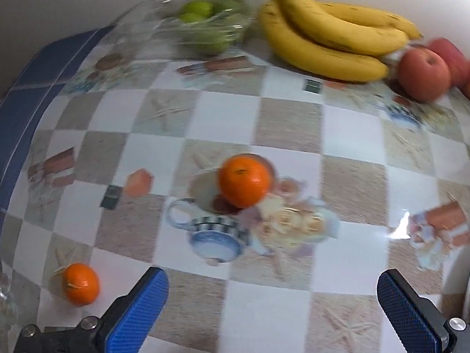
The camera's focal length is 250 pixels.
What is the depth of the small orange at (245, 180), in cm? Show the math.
Physical span ≈ 4.0 cm
Edges: (224, 161), (263, 196)
Apparent span = √((263 - 224)² + (196 - 161)²) = 52 px
Distance from the camera = focal length · physical span / apparent span = 250 · 4.0 / 52 = 19.2 cm
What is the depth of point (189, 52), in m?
0.29
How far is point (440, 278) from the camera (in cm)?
19.1
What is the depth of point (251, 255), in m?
0.20
